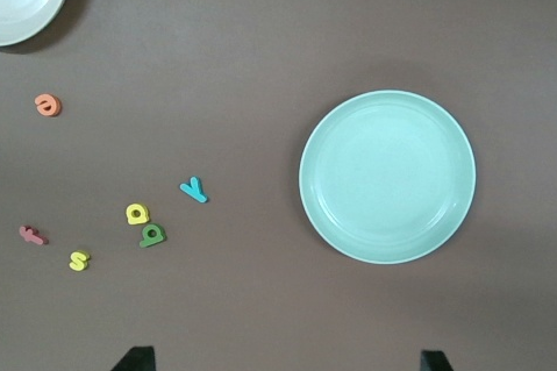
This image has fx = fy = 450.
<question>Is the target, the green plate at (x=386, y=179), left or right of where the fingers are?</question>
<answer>right</answer>
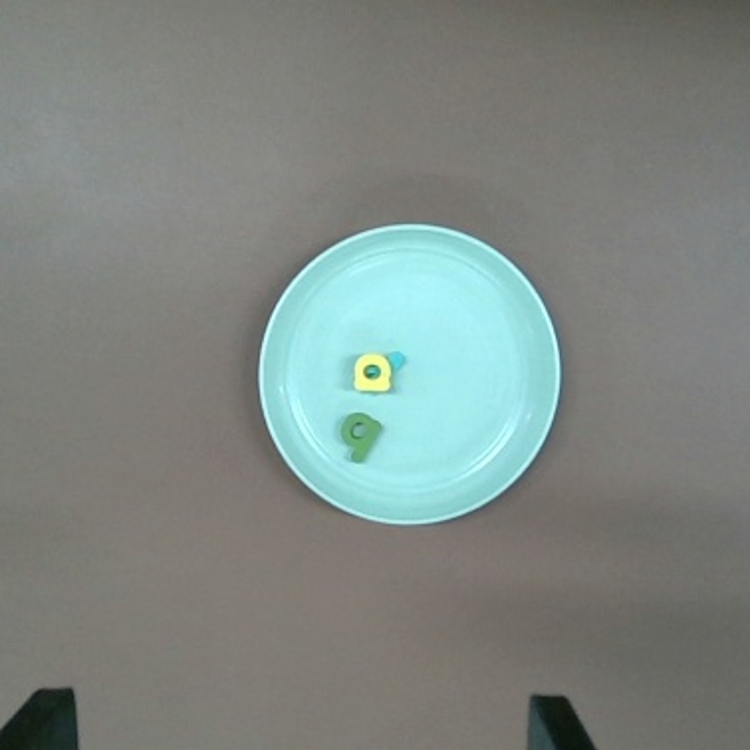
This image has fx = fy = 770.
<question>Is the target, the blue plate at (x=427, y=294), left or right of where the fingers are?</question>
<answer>right</answer>
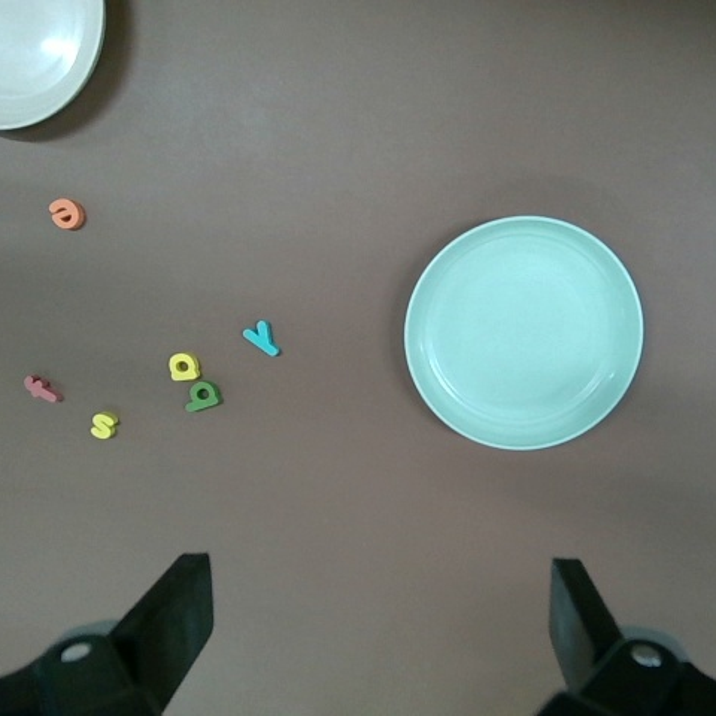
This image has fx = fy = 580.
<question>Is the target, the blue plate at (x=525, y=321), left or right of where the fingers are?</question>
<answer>right</answer>
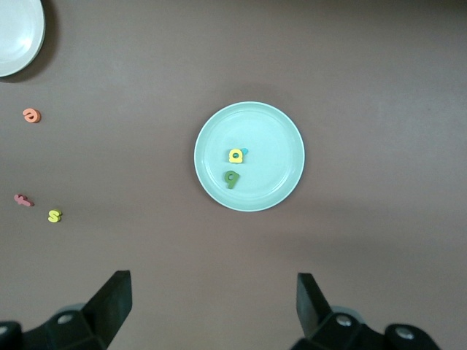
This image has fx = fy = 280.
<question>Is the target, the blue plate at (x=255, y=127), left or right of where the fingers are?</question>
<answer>right</answer>
